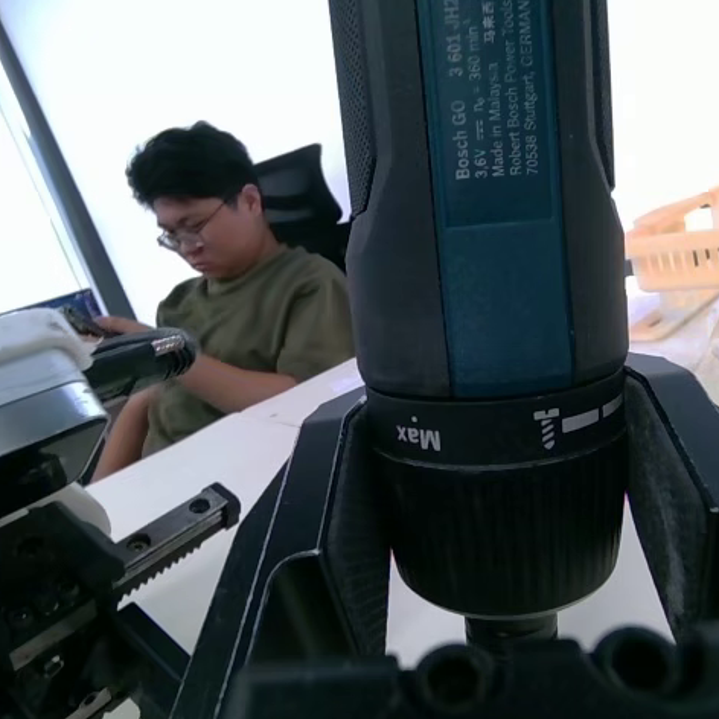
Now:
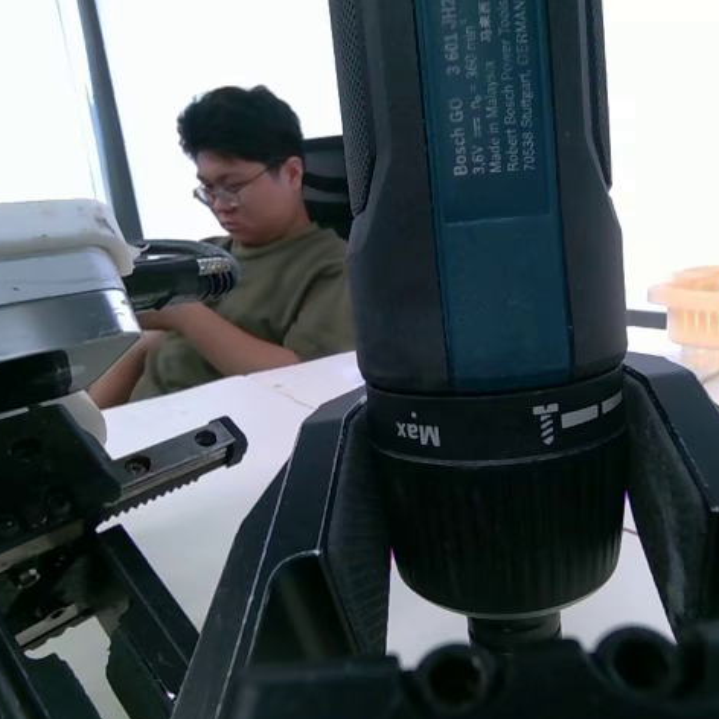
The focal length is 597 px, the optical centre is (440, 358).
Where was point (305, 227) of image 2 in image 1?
[274, 251]
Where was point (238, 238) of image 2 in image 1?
[211, 276]
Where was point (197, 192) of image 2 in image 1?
[161, 240]
